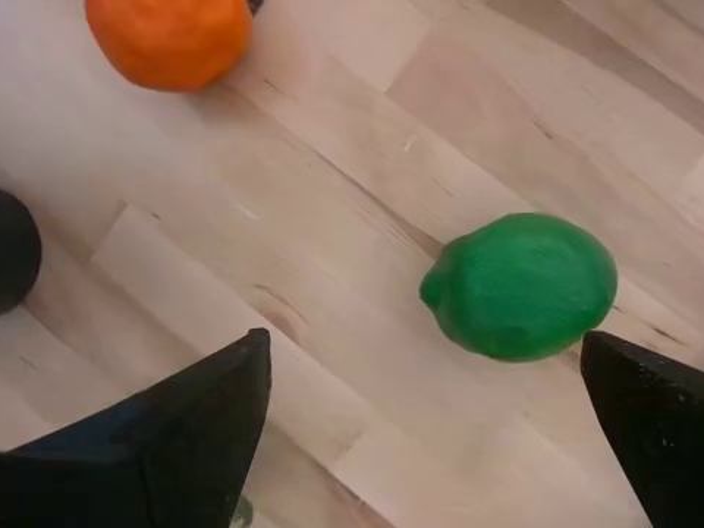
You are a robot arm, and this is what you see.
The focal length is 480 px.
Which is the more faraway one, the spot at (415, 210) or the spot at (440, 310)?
The spot at (415, 210)
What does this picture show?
It shows a green lime-like fruit and part of an orange fruit-like object on a light wooden surface, seen between two dark gripper fingers.
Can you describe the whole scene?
A camera looks down on a light wooden surface made of joined planks, with a green lime-shaped object on the right and a round orange object cut off by the top edge. Part of a dark rounded object shows at the left edge. Two black gripper fingers reach in from the lower corners.
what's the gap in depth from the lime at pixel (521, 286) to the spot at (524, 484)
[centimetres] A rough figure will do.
6 cm
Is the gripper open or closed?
The gripper is open, with a wide gap between its two dark fingers.
